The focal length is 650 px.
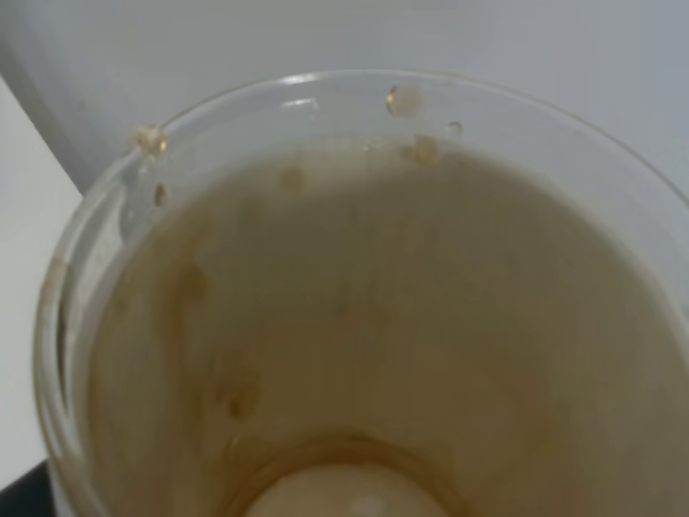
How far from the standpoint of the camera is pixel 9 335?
0.871 feet

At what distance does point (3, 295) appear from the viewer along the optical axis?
0.266m

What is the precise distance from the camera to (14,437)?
0.836 ft

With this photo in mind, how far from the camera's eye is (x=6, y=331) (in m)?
0.265

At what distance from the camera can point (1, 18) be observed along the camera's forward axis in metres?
0.303

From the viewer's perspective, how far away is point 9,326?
0.266 meters

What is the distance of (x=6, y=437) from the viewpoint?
9.94 inches

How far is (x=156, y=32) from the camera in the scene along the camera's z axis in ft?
1.149

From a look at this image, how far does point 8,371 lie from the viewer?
0.863ft
